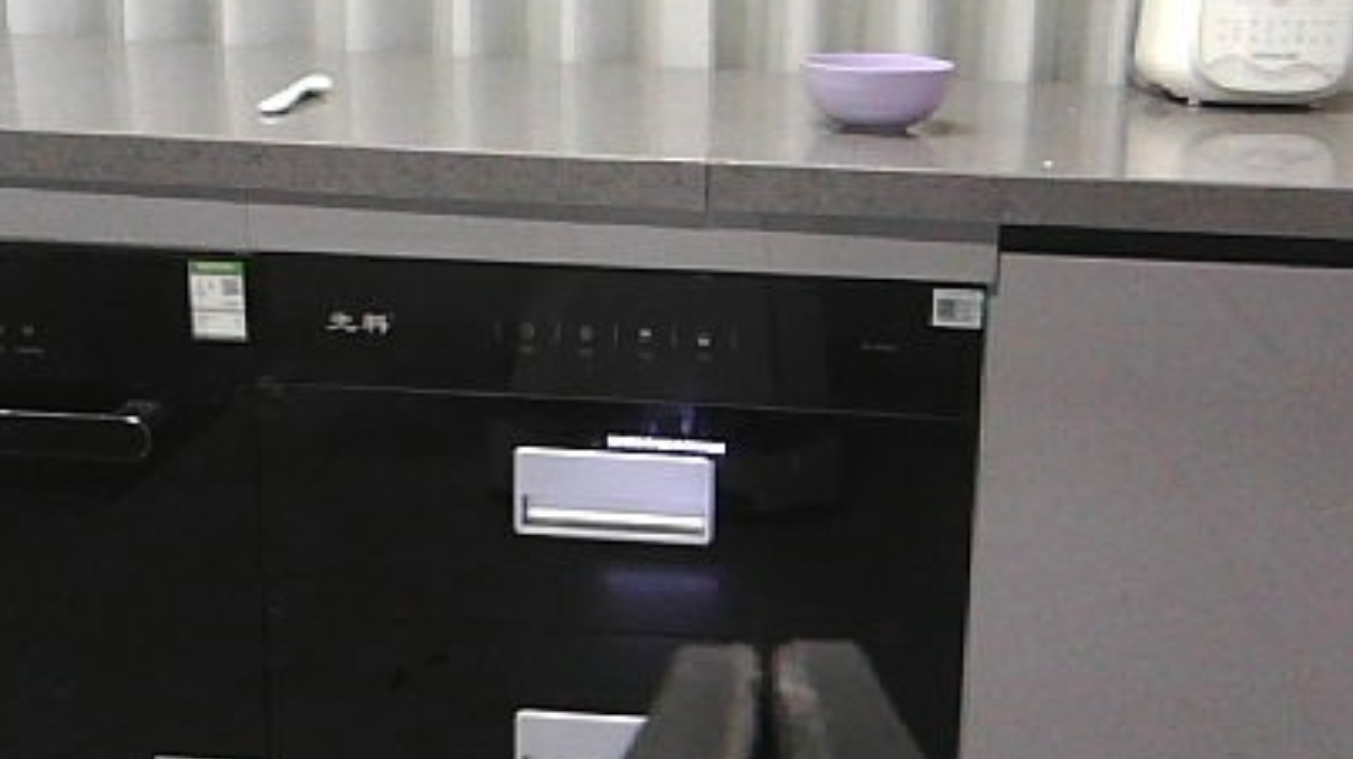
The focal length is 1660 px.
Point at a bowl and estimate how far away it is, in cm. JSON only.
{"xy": [857, 85], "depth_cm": 137.7}
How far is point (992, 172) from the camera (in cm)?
125.1
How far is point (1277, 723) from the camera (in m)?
1.360
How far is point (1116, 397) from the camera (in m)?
1.289
